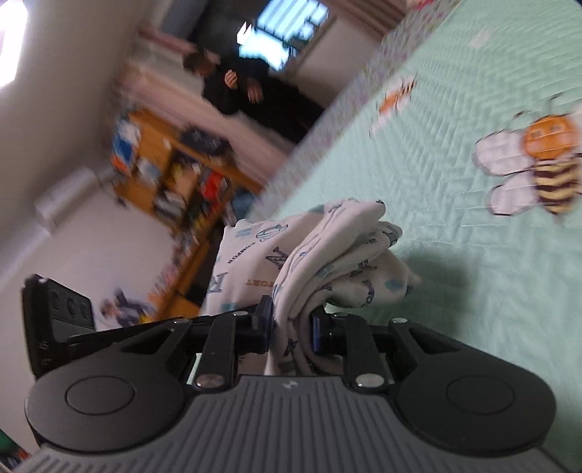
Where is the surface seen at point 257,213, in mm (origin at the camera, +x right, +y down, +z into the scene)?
(-193, -133, 1529)

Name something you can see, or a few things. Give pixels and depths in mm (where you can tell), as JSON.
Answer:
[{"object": "bookshelf", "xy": [174, 174], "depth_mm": 2473}, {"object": "person", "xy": [232, 87]}]

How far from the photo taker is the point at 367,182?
1.251ft

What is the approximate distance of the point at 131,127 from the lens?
6.922 feet

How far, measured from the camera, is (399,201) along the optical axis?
274 millimetres

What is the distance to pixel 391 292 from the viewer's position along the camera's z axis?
5.01 inches

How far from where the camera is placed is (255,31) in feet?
7.742

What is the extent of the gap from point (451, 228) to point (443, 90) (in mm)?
243

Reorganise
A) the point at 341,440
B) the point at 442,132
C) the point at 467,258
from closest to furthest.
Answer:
the point at 341,440
the point at 467,258
the point at 442,132

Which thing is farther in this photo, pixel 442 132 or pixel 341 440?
pixel 442 132

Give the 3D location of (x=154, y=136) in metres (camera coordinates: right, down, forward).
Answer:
(-1.264, -0.921, 2.153)

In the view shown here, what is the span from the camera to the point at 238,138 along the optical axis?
7.687 feet

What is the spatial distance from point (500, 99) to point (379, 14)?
7.039 feet

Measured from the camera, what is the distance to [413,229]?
0.229 metres

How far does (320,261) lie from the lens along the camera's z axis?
0.372ft

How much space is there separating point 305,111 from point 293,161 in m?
0.661

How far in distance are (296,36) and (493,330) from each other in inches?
116.97

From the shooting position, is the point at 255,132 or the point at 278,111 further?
the point at 255,132
